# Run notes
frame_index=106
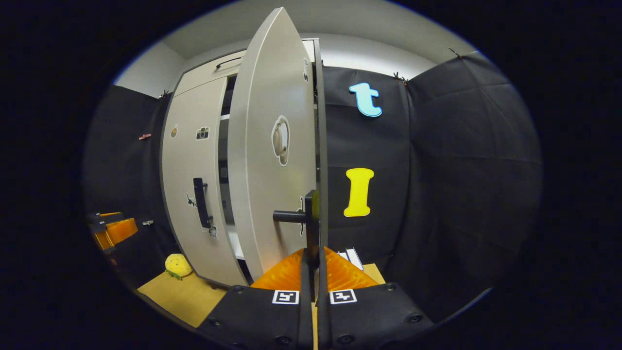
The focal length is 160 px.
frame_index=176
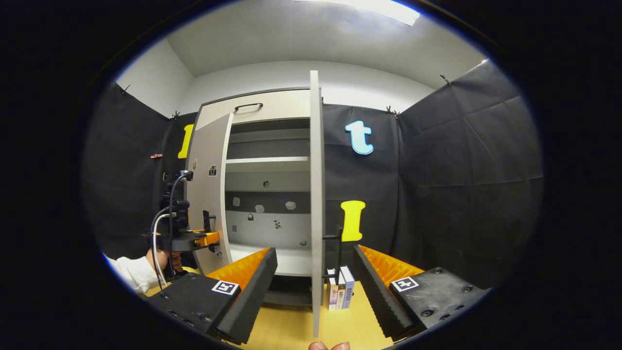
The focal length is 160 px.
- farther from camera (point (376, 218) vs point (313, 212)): point (376, 218)
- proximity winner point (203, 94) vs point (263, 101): point (263, 101)
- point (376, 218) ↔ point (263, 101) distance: 0.33 m
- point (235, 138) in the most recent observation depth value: 0.22 m
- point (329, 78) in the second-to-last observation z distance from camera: 0.25 m
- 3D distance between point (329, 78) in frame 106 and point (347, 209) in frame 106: 0.30 m
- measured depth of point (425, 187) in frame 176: 0.25 m
